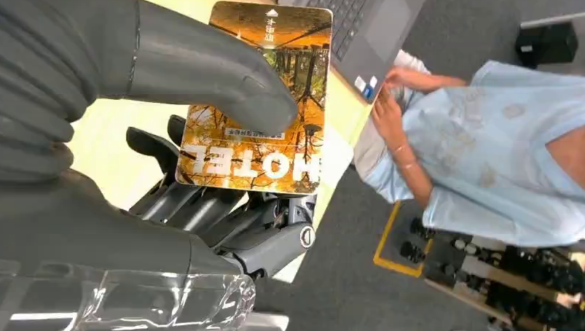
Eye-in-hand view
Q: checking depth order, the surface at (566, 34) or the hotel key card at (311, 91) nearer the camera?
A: the hotel key card at (311, 91)
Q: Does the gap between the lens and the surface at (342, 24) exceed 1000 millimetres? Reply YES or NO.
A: NO
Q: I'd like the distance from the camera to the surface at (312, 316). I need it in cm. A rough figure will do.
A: around 150 centimetres
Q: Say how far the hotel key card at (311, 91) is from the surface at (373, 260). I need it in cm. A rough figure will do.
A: around 174 centimetres
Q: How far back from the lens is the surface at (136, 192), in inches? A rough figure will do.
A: around 15 inches
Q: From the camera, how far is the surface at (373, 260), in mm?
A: around 1715 millimetres
